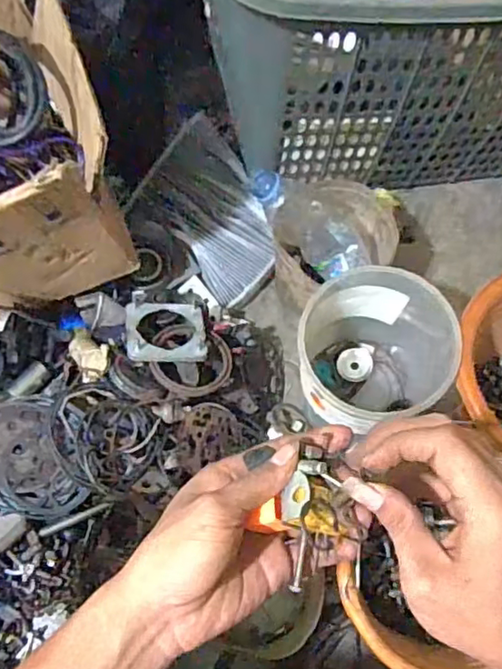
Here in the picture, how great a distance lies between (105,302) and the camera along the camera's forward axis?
0.74 m

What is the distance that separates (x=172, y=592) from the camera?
0.29m

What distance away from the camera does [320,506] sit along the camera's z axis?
1.035 ft

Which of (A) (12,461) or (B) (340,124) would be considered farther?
(B) (340,124)

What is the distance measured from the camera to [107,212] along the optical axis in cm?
66.3

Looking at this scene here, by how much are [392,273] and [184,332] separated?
240 mm

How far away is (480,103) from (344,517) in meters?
0.57

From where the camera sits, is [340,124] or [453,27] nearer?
[453,27]

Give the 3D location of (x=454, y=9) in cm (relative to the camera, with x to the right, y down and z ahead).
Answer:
(18.8, -28.5, 61.4)

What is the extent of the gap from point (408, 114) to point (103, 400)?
1.524ft

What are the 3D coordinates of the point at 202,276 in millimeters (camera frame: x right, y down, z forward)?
(-62, -67, 824)

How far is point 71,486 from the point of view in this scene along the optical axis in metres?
0.63

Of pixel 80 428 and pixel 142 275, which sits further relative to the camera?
pixel 142 275

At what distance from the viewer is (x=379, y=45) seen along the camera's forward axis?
0.63 metres

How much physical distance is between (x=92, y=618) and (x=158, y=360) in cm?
40.8

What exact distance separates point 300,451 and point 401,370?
1.541 ft

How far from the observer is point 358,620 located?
519mm

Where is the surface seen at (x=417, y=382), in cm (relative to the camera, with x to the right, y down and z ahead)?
(21.5, 6.6, 76.3)

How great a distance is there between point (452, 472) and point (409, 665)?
1.141ft

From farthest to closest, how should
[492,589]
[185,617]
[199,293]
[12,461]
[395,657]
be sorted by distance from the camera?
[199,293]
[12,461]
[395,657]
[185,617]
[492,589]

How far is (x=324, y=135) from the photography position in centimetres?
75.0

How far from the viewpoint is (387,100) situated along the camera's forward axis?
2.304 ft

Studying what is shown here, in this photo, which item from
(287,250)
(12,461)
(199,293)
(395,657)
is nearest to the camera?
(395,657)
